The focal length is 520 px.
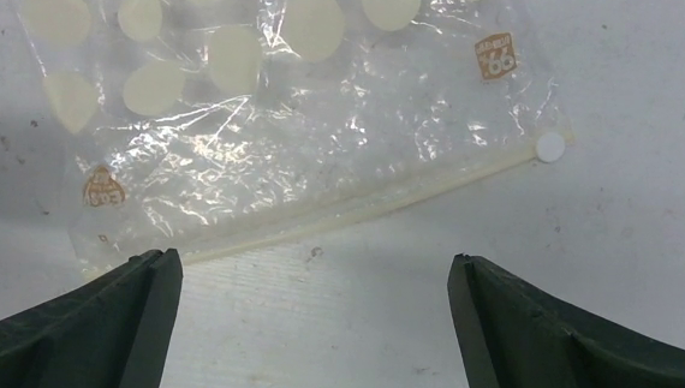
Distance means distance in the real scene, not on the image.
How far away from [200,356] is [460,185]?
17.6 cm

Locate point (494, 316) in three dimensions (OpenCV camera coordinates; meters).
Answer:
(0.033, 0.026, 0.114)

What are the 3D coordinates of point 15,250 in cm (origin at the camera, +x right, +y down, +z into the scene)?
(-18.9, 3.2, 29.1)

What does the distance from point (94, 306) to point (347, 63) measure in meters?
0.209

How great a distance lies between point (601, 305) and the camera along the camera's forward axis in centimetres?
29.0

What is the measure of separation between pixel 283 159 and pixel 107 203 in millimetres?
101

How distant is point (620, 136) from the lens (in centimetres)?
27.9

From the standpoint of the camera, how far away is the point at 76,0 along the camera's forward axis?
0.899ft

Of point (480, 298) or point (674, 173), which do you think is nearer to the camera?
point (480, 298)

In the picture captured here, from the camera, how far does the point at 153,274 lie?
12.5cm

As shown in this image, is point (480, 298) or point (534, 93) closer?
point (480, 298)

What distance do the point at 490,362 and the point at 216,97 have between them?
211 millimetres

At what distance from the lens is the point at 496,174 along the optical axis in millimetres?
282

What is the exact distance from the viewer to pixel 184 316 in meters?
0.294

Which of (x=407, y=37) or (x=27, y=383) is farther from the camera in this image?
(x=407, y=37)

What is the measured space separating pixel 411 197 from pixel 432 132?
3.6 cm

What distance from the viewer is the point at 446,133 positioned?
0.280 metres

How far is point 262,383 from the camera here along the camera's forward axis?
29.8 cm

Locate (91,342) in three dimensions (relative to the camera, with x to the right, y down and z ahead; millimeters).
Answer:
(-45, 27, 91)

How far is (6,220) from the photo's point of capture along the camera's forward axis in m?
0.289

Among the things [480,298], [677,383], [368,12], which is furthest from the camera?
[368,12]

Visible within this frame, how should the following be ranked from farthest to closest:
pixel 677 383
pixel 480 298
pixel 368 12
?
pixel 368 12, pixel 480 298, pixel 677 383

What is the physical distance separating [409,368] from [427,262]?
0.203 feet
